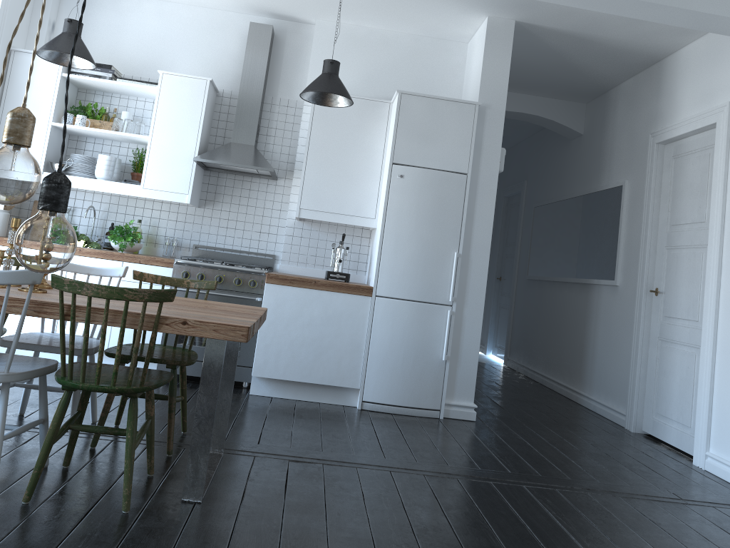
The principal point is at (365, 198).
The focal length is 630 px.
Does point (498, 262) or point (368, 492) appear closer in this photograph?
point (368, 492)

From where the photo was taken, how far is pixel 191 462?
2.49 m

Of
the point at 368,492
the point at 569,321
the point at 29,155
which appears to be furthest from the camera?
the point at 569,321

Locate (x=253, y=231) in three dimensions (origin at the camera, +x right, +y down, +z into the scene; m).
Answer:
(-0.96, 0.28, 5.41)

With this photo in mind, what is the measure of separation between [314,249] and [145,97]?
197 cm

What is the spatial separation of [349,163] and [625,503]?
2.96 metres

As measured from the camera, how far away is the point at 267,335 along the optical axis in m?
4.51

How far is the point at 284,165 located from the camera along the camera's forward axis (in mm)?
5490

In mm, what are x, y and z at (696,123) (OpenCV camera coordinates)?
(2481, -569, 4703)

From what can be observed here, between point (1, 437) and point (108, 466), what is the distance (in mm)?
574

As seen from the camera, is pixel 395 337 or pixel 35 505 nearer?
pixel 35 505

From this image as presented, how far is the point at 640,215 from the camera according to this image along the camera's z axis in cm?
538

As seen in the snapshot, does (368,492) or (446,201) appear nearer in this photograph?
(368,492)

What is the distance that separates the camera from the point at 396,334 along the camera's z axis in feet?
15.0

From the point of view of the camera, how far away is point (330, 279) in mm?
5250

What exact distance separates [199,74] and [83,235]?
167cm

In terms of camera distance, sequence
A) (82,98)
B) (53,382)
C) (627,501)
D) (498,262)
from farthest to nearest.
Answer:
(498,262) → (82,98) → (53,382) → (627,501)

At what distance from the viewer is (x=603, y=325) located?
5.77 m

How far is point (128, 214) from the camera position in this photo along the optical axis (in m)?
5.34

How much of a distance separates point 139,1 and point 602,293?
497 cm

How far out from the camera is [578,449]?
13.7 ft

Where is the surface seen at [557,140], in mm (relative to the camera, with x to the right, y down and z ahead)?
(2325, -701, 7569)

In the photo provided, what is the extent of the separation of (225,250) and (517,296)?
4383 mm
